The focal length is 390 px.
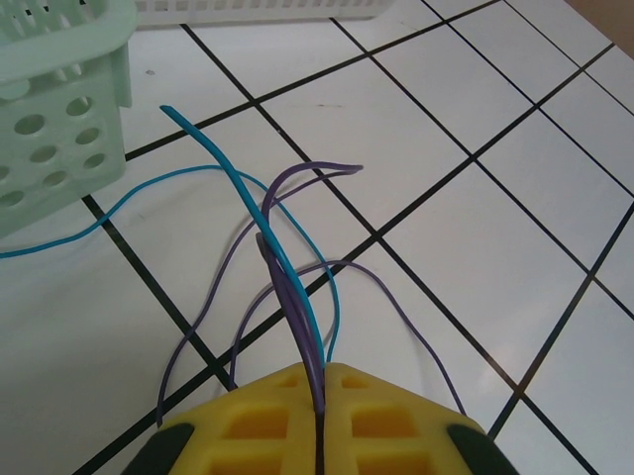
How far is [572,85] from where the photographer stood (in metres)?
0.332

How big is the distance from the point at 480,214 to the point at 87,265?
203mm

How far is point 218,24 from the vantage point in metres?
0.235

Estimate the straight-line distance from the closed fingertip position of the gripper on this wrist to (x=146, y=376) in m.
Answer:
0.081

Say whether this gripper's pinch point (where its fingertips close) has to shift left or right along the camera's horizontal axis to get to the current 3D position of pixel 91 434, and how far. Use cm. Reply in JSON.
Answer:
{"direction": "left", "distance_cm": 7.6}

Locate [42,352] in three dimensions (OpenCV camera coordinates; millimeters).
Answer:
(-95, 39, 135)

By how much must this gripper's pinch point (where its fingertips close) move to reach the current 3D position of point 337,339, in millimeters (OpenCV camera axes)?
(8, 9, 75)

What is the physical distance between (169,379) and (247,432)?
0.082 m

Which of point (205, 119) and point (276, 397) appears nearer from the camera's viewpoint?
point (276, 397)

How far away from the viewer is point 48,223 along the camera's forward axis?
0.155 meters

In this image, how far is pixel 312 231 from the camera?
0.624ft

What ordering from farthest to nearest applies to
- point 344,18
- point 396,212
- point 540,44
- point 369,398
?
point 540,44 > point 344,18 > point 396,212 > point 369,398

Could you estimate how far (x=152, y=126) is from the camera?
0.623 ft

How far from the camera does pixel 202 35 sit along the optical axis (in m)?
0.227

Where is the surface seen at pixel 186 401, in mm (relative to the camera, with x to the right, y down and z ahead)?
(-47, 59, 142)

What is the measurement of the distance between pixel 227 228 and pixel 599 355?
20.6cm

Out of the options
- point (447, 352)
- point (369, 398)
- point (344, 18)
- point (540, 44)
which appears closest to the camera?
point (369, 398)

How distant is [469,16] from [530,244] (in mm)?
220

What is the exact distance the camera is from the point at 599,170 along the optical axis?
0.287 m

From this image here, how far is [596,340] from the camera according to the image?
212 mm

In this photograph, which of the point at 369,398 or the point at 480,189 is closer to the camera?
the point at 369,398

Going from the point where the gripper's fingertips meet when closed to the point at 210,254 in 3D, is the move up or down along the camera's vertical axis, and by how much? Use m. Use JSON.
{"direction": "up", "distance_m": 0.028}

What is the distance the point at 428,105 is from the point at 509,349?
6.34 inches

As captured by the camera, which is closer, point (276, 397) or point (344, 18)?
point (276, 397)

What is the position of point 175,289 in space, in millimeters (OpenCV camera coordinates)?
(-57, 20, 159)

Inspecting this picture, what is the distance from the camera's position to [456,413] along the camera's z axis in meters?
0.069

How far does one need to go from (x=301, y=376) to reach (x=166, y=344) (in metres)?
0.086
